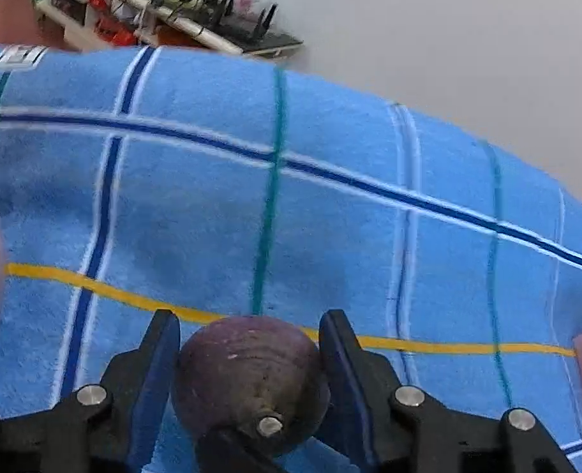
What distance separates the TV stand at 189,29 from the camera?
1.159 metres.

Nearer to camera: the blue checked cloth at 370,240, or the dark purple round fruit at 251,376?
The dark purple round fruit.

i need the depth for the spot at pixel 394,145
0.233 metres.

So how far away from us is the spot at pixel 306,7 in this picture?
1.306 metres.

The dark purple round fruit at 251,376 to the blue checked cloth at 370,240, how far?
0.128 metres.

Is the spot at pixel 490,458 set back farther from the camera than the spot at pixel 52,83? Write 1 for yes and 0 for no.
0

